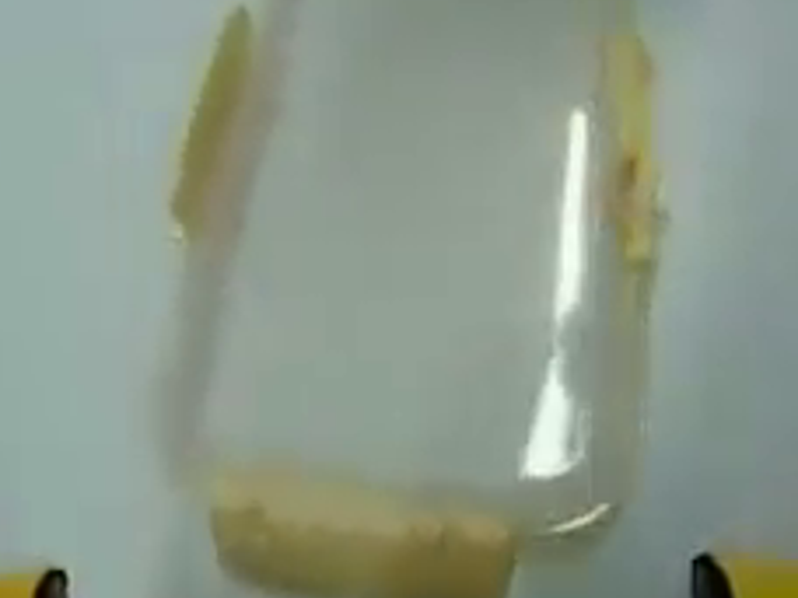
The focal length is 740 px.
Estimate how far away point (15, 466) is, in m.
0.18
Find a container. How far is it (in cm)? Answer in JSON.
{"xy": [414, 208], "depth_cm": 18.3}
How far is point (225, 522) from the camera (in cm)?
15.9
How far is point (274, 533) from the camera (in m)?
0.15
